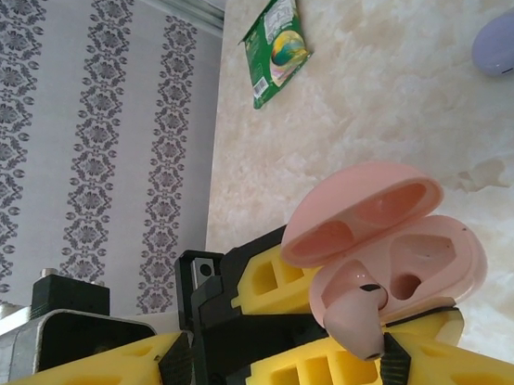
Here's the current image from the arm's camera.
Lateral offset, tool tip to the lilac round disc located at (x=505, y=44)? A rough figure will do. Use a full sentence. With respect to the gripper tips, the lateral displacement of the lilac round disc located at (x=505, y=44) is 19 cm to the right.
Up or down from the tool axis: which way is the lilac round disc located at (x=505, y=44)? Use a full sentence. For pointing at the lilac round disc located at (x=505, y=44), the required vertical shift in the gripper's frame is up.
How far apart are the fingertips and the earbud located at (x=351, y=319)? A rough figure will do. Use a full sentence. Distance from the claw tips to the earbud located at (x=351, y=319) is estimated at 2 cm.
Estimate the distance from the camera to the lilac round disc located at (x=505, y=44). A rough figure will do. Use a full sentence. The distance from the camera to the lilac round disc located at (x=505, y=44) comes out to 30 cm.
